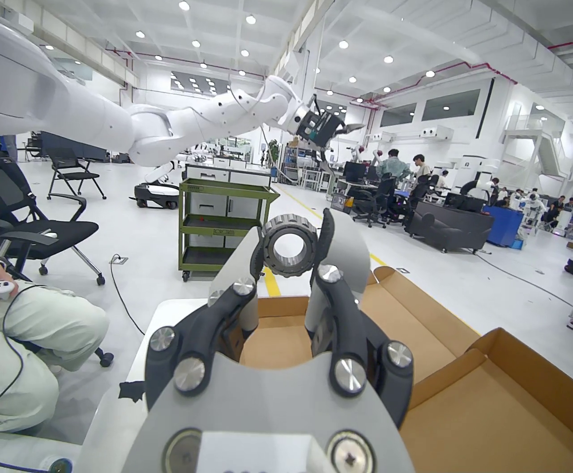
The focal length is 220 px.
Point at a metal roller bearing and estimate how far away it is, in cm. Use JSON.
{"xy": [289, 224], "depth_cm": 12.6}
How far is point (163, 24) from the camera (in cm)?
449.6
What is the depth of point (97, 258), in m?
1.723
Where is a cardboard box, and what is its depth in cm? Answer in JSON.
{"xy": [490, 404], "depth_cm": 25.7}
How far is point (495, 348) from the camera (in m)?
0.289
